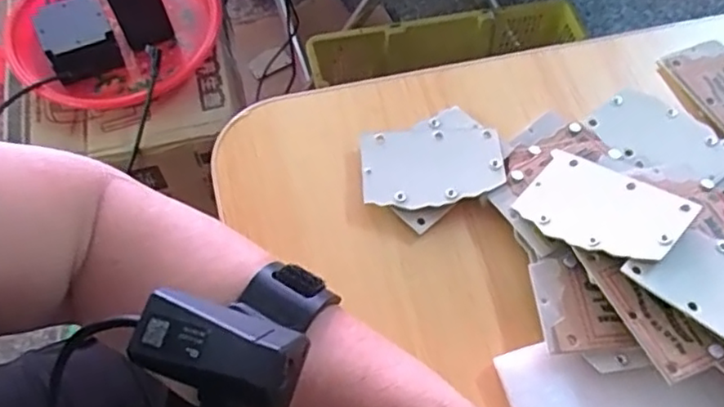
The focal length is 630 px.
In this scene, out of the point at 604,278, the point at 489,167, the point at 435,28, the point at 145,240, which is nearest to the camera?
the point at 145,240

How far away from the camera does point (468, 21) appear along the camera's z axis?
3.609ft

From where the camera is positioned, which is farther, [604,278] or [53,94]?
[53,94]

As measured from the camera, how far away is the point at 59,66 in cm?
69.6

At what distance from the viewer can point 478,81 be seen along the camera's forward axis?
0.437m

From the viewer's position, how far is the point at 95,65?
27.97 inches

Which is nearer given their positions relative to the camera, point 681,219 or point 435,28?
point 681,219

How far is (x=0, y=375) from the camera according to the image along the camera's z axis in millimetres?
472

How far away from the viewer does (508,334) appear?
0.351m

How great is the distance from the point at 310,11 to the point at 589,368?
1264mm

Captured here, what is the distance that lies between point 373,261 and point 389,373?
4.10 inches

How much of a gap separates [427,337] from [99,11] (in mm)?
574

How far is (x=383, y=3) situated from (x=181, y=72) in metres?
0.819

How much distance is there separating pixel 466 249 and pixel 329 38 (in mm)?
782

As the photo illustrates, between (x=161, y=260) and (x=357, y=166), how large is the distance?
14.3 cm

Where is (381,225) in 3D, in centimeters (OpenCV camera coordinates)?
(1.2, 1.4, 38.0)

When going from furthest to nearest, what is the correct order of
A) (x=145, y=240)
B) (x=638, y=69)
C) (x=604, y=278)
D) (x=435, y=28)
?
(x=435, y=28) → (x=638, y=69) → (x=604, y=278) → (x=145, y=240)

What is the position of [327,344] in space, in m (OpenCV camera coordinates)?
(-0.015, 0.063, 0.282)

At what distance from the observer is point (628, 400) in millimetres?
321

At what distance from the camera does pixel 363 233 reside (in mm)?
379

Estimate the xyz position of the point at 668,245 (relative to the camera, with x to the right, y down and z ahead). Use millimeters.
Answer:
(157, 22, 324)

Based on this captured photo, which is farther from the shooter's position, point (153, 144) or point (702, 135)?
point (153, 144)

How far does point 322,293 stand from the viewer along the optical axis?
0.294 meters
